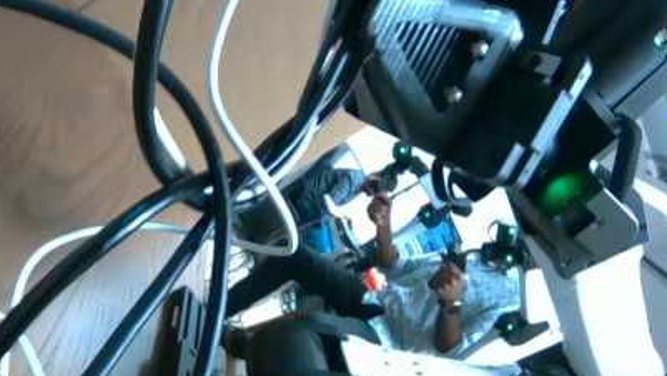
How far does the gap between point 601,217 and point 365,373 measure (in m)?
0.203

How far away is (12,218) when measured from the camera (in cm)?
40.1

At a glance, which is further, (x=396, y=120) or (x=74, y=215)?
(x=74, y=215)

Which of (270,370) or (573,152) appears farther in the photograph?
(270,370)

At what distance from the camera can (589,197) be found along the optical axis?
0.332m

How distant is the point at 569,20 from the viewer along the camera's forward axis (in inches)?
12.56

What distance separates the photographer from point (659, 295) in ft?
13.414

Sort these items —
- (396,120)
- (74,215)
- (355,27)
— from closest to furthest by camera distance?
(355,27), (396,120), (74,215)

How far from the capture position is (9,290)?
1.172 ft

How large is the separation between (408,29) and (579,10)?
158 millimetres

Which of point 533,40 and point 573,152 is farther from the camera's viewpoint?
point 573,152

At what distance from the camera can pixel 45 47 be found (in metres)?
0.620

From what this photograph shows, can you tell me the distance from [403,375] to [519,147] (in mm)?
265

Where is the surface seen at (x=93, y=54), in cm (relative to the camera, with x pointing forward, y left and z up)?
(77.5, 35.9, 20.2)

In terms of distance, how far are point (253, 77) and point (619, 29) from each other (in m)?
0.647

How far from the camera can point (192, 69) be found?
33.44 inches

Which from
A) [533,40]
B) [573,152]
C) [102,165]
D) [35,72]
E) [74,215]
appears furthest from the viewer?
[102,165]

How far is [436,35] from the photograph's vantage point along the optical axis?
0.711 ft

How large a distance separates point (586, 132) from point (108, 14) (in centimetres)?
71.3

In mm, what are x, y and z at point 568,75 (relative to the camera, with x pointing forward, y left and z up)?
(237, -95, 46)

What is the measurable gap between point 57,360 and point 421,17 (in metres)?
0.343

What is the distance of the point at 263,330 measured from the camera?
432 mm

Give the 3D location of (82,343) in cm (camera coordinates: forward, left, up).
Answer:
(40.8, 20.2, -12.6)
